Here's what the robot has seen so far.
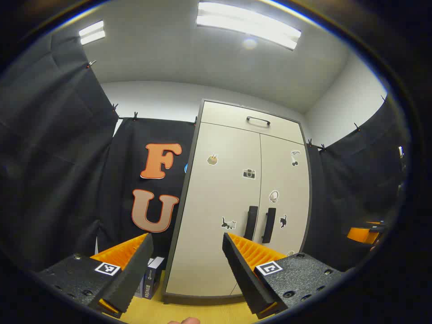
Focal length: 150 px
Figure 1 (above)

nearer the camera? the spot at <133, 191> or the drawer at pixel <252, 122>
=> the drawer at pixel <252, 122>
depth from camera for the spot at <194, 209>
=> approx. 0.433m
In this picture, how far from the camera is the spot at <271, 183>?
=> approx. 0.506m
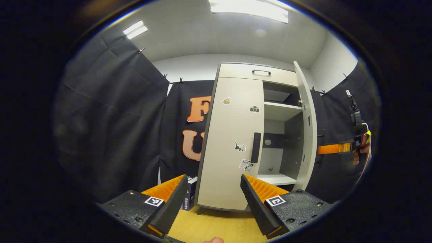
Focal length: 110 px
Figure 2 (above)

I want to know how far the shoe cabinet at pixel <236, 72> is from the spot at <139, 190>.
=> approx. 1.352m
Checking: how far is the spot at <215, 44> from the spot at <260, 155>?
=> approx. 2.367m
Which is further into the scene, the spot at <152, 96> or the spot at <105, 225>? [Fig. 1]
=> the spot at <152, 96>
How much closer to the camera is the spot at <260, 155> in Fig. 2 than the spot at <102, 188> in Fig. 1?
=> 0.341m
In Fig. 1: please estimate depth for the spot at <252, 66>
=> approx. 1.622m
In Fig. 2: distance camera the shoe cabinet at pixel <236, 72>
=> approx. 0.572m
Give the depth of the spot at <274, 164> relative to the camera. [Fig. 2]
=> approx. 0.667m
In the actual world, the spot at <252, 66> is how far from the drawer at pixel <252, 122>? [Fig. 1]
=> approx. 1.746m
